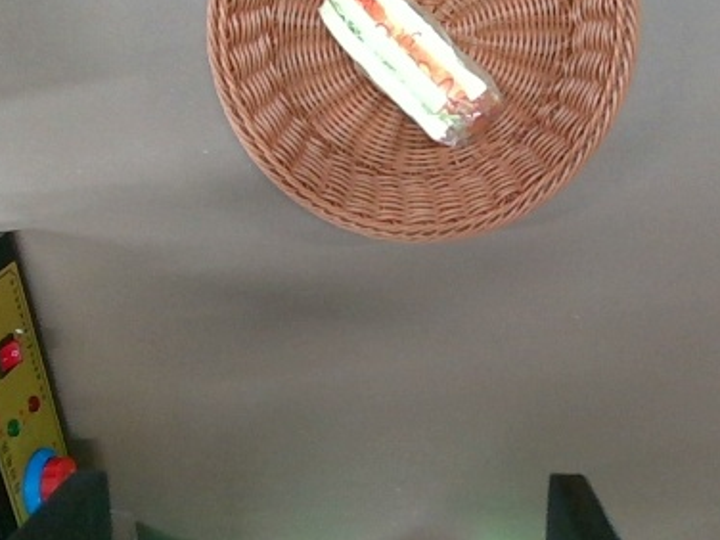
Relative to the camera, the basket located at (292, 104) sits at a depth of 561 mm.
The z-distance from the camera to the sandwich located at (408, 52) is 462 mm.
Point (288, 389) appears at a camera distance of 669 mm.
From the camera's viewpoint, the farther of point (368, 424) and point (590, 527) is point (368, 424).
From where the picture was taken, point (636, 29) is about 489 mm away.
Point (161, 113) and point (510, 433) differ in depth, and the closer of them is point (161, 113).
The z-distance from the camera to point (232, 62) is 516 mm.
